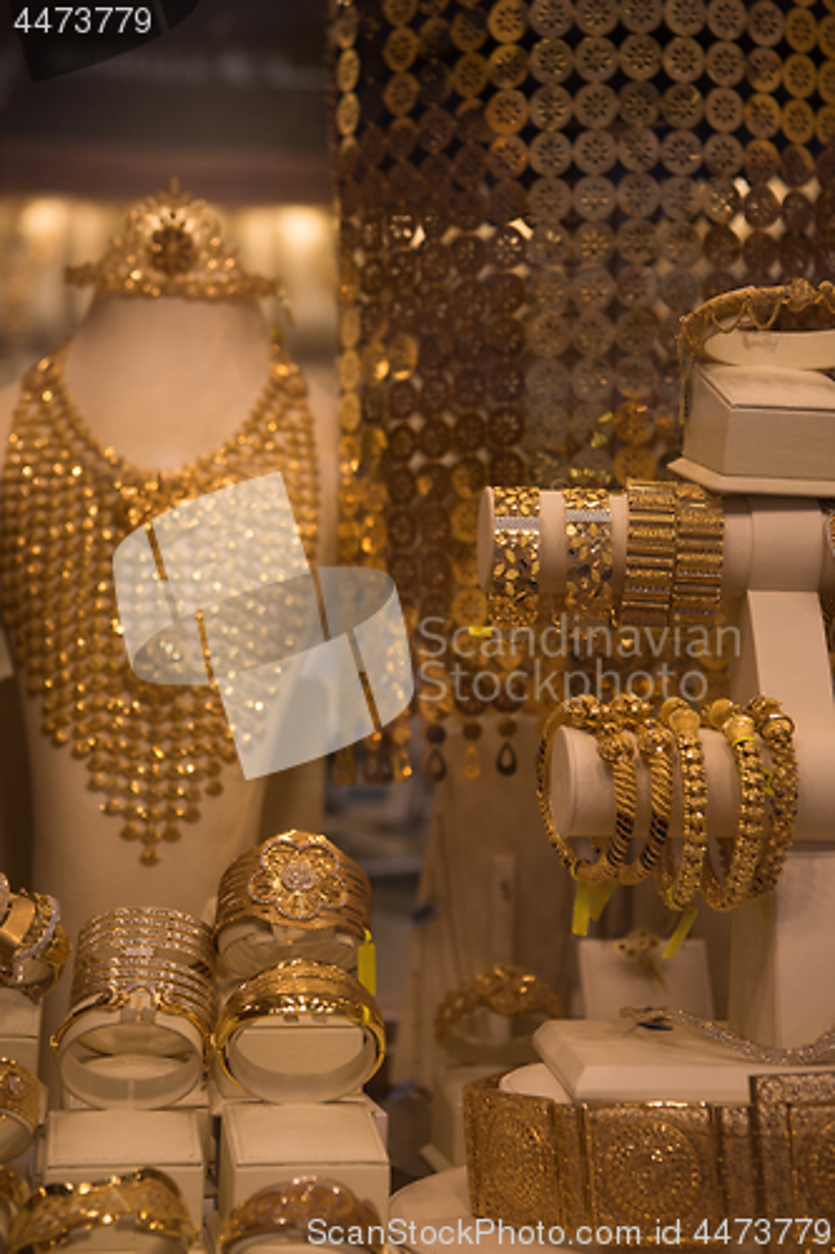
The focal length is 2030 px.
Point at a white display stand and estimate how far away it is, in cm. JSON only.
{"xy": [302, 1149], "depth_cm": 75.4}
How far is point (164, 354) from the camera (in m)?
0.996
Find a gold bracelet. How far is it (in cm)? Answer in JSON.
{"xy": [748, 808], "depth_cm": 77.7}
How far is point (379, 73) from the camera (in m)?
1.022
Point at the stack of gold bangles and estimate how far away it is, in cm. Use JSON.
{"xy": [297, 971], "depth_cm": 78.9}
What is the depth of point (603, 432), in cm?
101.3
